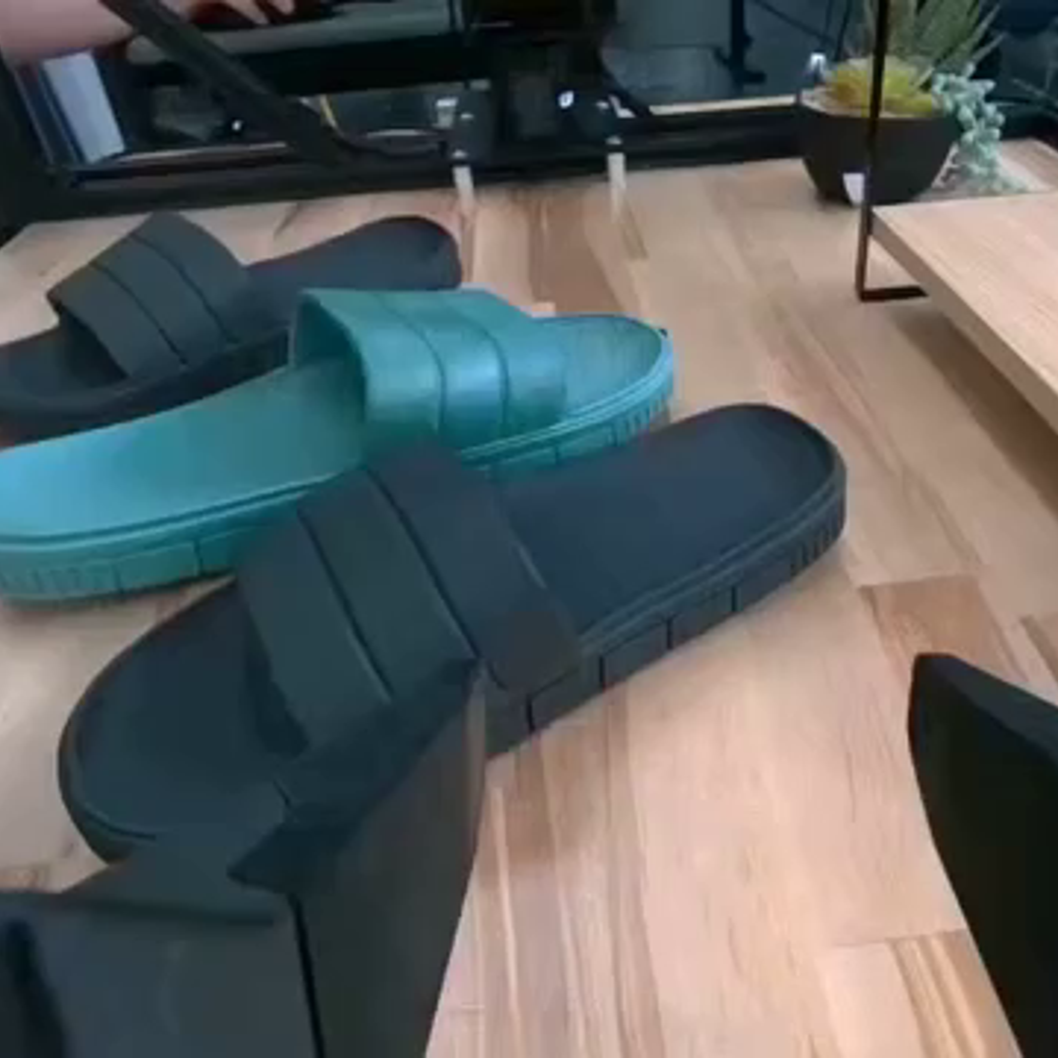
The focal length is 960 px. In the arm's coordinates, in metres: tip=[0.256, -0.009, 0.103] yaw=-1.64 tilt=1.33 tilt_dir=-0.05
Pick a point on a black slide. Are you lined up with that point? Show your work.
Black slide: pixel (454, 601)
Going straight down, the gripper lands: below the image
Error right in the image ≈ -0.054 m
Error up in the image ≈ 0.103 m
Image right, in the arm's axes = (cos(yaw), sin(yaw)) = (cos(-1.64), sin(-1.64)) = (-0.069, -0.998)
Image up, in the arm's axes = (-sin(yaw), cos(yaw)) = (0.998, -0.069)
Move = error right · image right + error up · image up = -0.054 · (-0.069, -0.998) + 0.103 · (0.998, -0.069) = (0.107, 0.047) m
Goal = tip + move = (0.256, -0.009) + (0.107, 0.047) = (0.363, 0.038) m
Length of the move = √(0.107² + 0.047²) = 0.117 m
Lined up (within 0.02 m)? 0.117 ≥ 0.02, so no
